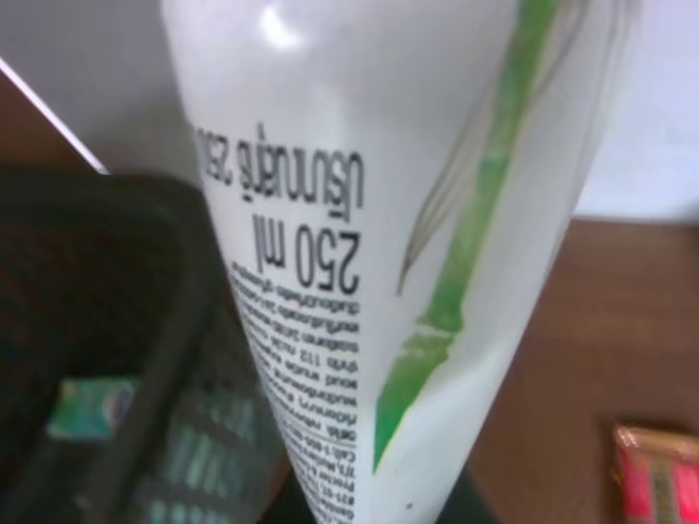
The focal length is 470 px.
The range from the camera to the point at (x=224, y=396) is 28.9 cm.
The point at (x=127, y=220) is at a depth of 26.5 cm.
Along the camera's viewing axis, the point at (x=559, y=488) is 38.9 cm out.
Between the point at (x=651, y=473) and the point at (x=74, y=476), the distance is 9.0 cm.
